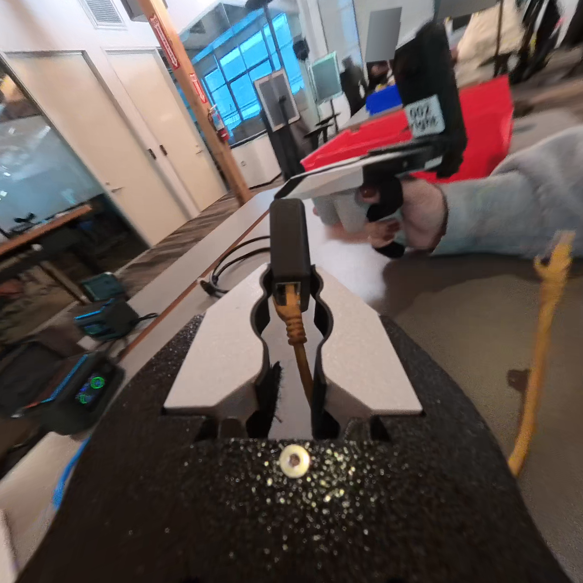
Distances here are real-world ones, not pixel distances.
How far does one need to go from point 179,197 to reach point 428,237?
4768mm

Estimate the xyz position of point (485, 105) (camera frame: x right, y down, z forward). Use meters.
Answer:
(0.327, -0.315, 0.414)

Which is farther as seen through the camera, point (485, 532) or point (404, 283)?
point (404, 283)

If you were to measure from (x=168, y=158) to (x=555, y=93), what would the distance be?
200.03 inches

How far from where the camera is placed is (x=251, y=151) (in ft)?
13.826

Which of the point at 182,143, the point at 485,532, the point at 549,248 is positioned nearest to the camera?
the point at 485,532

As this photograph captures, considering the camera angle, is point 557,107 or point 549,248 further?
point 557,107

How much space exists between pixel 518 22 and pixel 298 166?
2165 mm

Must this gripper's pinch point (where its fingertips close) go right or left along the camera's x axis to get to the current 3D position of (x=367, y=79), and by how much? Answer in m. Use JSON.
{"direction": "right", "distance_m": 1.087}

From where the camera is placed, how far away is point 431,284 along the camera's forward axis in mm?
243

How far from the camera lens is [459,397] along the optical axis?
6.5cm

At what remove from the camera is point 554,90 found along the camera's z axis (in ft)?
8.729

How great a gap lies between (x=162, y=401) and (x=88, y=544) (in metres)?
0.027

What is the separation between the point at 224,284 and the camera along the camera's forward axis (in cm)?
40.8

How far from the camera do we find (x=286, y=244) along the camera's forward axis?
0.417 feet

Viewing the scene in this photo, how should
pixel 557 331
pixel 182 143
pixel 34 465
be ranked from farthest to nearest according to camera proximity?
pixel 182 143, pixel 34 465, pixel 557 331

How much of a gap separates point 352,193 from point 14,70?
4426mm

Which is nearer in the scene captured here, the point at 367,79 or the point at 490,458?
the point at 490,458

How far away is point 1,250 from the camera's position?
106.3cm

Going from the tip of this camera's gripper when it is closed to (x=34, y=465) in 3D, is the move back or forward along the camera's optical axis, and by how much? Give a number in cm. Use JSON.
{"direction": "forward", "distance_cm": 9.7}

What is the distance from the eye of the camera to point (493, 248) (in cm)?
23.7

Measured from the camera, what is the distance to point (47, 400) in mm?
234

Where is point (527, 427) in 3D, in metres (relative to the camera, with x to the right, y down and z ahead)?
(0.128, 0.074, 0.132)

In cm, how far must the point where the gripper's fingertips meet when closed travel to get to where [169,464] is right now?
11.7

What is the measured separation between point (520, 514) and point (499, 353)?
0.161m

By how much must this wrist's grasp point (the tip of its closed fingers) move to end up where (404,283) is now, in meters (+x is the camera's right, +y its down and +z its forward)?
(0.119, 0.009, 0.107)

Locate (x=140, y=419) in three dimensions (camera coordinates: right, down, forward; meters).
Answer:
(-0.037, 0.031, 0.060)
